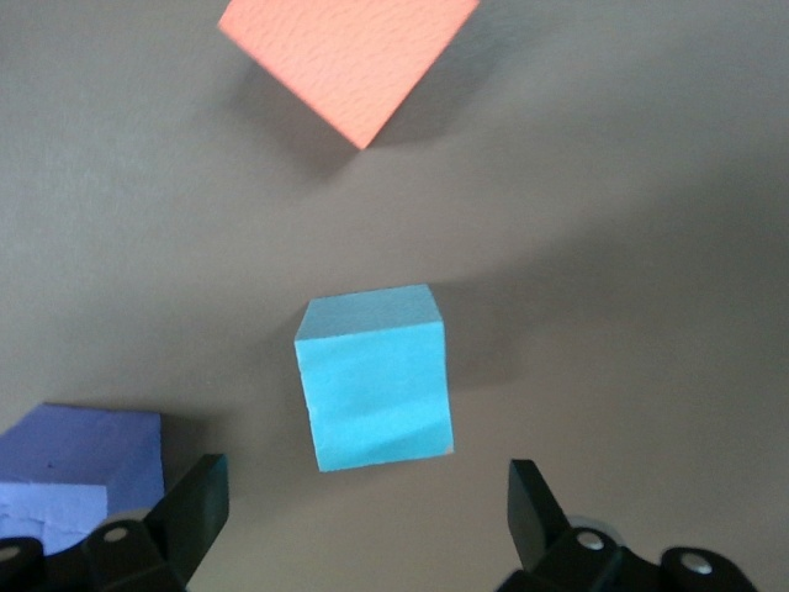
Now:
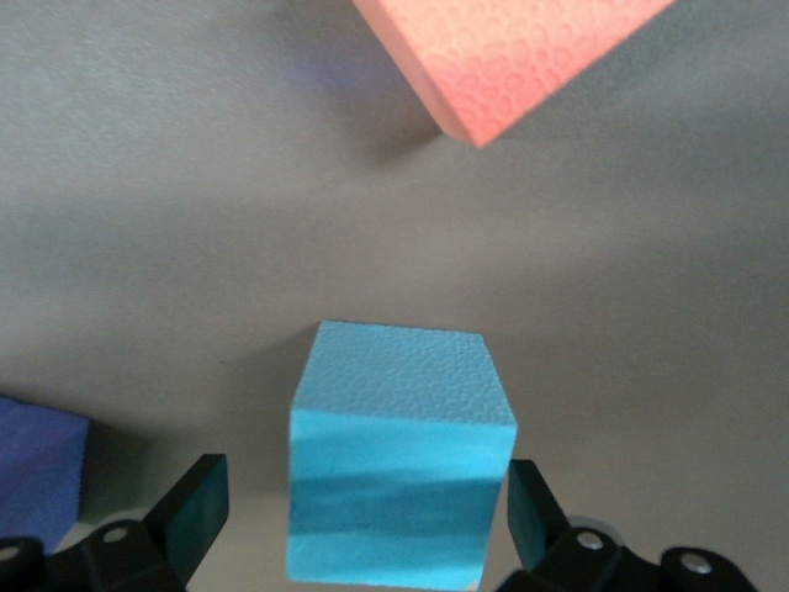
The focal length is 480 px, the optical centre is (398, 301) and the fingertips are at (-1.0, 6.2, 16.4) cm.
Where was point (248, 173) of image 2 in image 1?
[237, 205]
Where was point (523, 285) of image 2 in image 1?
[446, 241]
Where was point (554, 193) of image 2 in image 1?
[448, 171]
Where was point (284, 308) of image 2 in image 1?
[282, 296]
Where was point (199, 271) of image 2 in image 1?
[218, 283]
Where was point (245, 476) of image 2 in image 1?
[282, 435]
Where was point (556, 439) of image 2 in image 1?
[504, 352]
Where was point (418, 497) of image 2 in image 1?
[392, 383]
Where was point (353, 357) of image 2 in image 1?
[333, 311]
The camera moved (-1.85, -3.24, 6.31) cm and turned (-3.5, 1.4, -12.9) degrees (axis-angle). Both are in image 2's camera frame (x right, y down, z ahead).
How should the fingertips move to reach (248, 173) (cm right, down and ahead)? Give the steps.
Match in image 1: (237, 205)
Lens distortion: small
With the camera's turn undone = (237, 205) rotated by (3.5, -1.4, 12.9) degrees = (251, 137)
Shift in y = 137 - 173 = -36 px
Pixels from centre = 137 - 301 = -164 px
Depth = (focal length * move down - pixels from centre * move ahead) / shift = (480 * (-3.24) - (-164) * 6.31) / (-36) = (-1555.2 - (-1034.84)) / (-36) = -520.36 / (-36) = 14.5 cm
Right of the camera = (x - centre x) * depth / focal length = (248 - 398) * 14.5 / 480 = -4.5 cm
Down from the camera = (y - centre y) * depth / focal length = (173 - 301) * 14.5 / 480 = -3.9 cm
Offset = (right, down, depth) - fingertips = (-4.5, -3.9, 14.5) - (-1.0, 6.2, 16.4) = (-3.5, -10.1, -1.9) cm
Between the fingers? no
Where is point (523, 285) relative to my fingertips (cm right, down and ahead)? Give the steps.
Match in image 1: (446, 241)
Lens distortion: small
With the camera's turn undone = (446, 241) rotated by (3.5, -1.4, 12.9) degrees = (450, 222)
Shift in x = 450 - 523 = -73 px
Pixels from centre = 450 - 398 = 52 px
Depth = (focal length * move right - pixels from centre * move ahead) / shift = (480 * (-1.85) - 52 * 6.31) / (-73) = (-888 - 328.12) / (-73) = -1216.12 / (-73) = 16.7 cm
Right of the camera = (x - centre x) * depth / focal length = (523 - 398) * 16.7 / 480 = 4.3 cm
Down from the camera = (y - centre y) * depth / focal length = (285 - 301) * 16.7 / 480 = -0.6 cm
Offset = (right, down, depth) - fingertips = (4.3, -0.6, 16.7) - (-1.0, 6.2, 16.4) = (5.3, -6.8, 0.3) cm
Between the fingers? no
